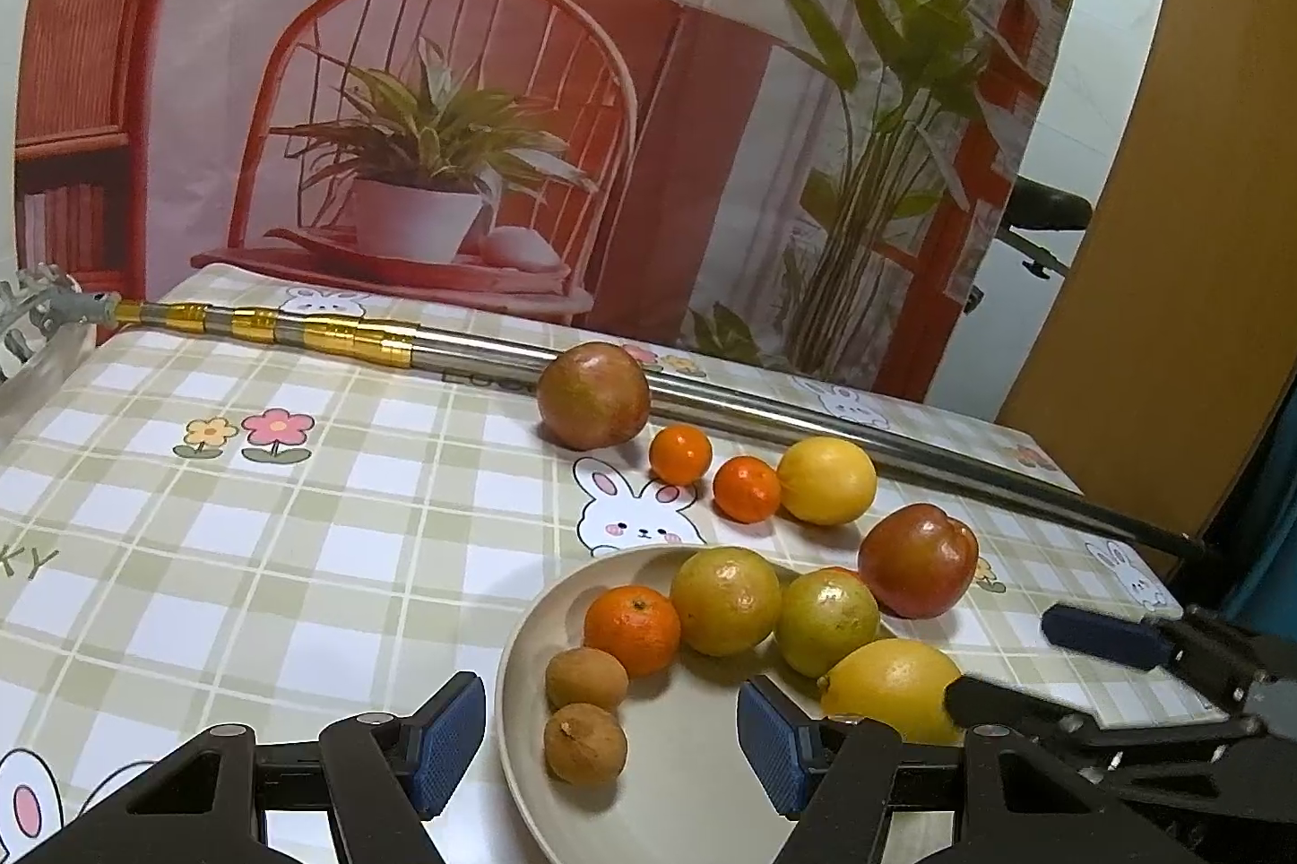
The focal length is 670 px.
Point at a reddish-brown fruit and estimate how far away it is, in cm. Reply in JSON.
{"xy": [594, 397], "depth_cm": 36.7}
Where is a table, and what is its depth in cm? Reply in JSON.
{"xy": [173, 606], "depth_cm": 23.1}
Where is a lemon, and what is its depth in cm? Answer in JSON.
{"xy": [827, 485], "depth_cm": 37.4}
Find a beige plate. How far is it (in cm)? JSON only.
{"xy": [675, 812], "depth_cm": 22.0}
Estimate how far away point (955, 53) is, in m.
0.57
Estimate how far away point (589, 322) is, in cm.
76.7
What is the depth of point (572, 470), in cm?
38.2
